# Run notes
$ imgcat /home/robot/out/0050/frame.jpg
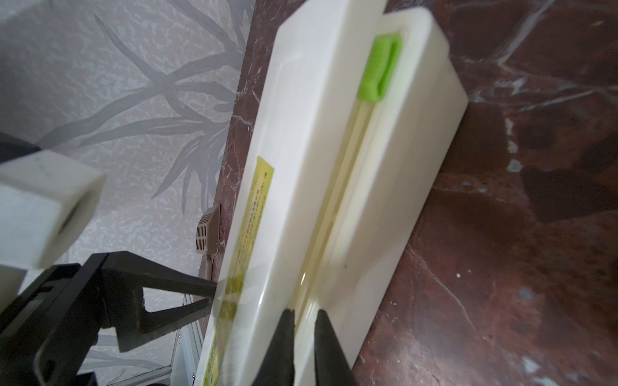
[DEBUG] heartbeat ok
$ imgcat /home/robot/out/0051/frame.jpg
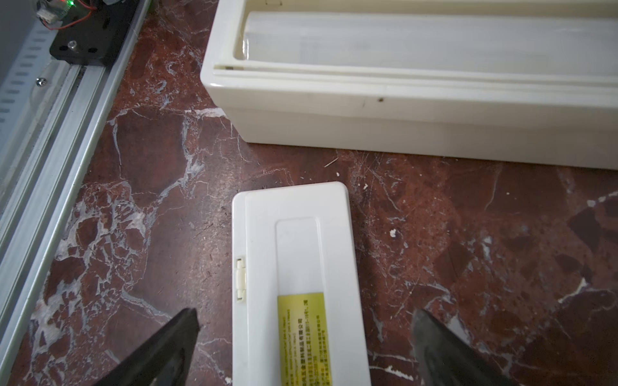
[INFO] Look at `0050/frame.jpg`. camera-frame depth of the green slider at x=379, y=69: 8.2 centimeters
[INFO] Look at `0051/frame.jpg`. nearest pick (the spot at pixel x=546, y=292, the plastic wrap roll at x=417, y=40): the plastic wrap roll at x=417, y=40
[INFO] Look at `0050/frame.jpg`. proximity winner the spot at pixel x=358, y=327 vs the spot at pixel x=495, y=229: the spot at pixel x=495, y=229
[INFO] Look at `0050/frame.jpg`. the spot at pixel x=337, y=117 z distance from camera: 7.5 centimeters
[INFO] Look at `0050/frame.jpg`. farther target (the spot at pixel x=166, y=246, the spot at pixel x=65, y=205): the spot at pixel x=166, y=246
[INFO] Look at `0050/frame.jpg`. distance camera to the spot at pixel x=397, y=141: 8.9 centimeters
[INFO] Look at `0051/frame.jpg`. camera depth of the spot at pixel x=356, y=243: 17.7 centimeters
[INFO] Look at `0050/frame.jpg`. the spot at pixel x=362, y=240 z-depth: 10.2 centimeters
